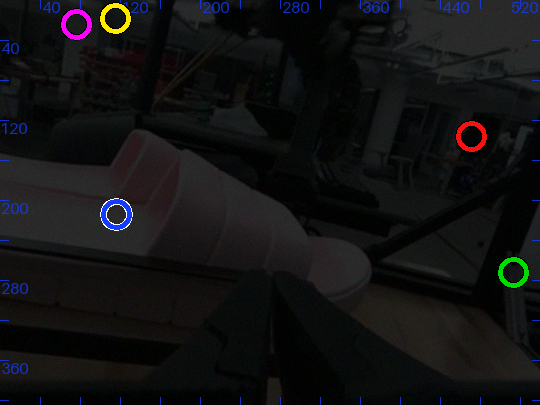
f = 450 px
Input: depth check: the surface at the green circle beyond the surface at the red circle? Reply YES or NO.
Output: NO
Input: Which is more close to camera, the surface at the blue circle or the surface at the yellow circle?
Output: I'd say the surface at the blue circle.
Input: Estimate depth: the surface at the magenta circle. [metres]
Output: Somewhere near 3.91 m.
